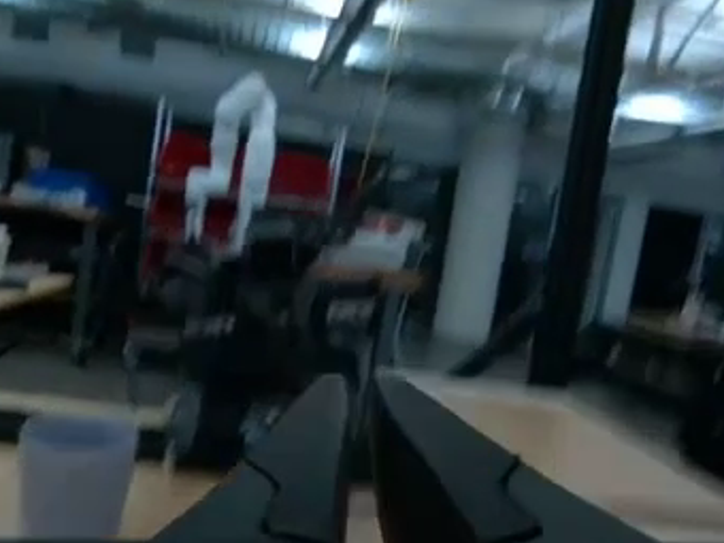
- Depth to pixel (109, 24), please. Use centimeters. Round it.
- Roughly 450 cm from the viewpoint.
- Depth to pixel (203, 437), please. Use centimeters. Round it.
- Roughly 74 cm from the viewpoint.
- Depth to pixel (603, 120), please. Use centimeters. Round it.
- Roughly 82 cm from the viewpoint.
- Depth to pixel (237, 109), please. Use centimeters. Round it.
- Roughly 333 cm from the viewpoint.
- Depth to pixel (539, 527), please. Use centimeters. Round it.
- Roughly 6 cm from the viewpoint.
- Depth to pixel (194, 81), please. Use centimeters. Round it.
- Roughly 459 cm from the viewpoint.
